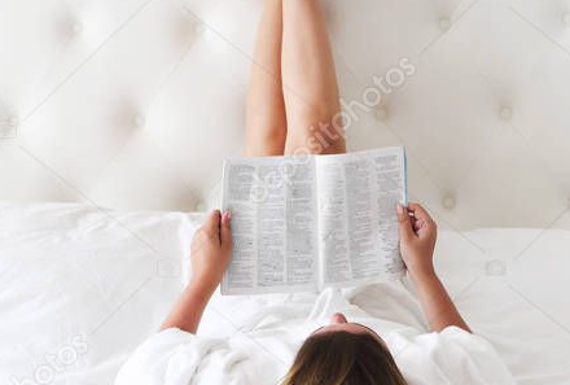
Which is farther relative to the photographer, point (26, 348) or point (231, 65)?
point (231, 65)

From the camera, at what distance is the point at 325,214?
194cm

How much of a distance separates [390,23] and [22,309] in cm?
93

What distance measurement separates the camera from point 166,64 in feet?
7.40

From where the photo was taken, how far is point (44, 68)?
2.24 metres

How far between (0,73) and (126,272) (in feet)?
1.74

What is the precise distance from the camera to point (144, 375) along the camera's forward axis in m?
1.68

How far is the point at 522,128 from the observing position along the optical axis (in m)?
2.30

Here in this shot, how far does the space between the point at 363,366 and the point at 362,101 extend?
0.86m

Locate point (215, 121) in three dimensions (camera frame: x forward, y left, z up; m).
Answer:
(2.26, 0.14, 0.14)

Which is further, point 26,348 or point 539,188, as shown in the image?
point 539,188

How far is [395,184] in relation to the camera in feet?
6.48

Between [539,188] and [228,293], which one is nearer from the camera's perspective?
[228,293]

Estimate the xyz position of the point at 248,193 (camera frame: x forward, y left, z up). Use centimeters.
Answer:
(197, 7, 0)

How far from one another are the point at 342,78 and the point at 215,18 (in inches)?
11.2

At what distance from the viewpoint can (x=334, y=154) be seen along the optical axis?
80.4 inches

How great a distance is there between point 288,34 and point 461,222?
53cm

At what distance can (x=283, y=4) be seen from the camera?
2206 mm

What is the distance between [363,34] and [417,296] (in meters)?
0.57

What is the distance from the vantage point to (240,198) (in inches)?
77.3

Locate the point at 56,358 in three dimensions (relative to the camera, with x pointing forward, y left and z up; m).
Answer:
(1.91, 0.39, -0.28)
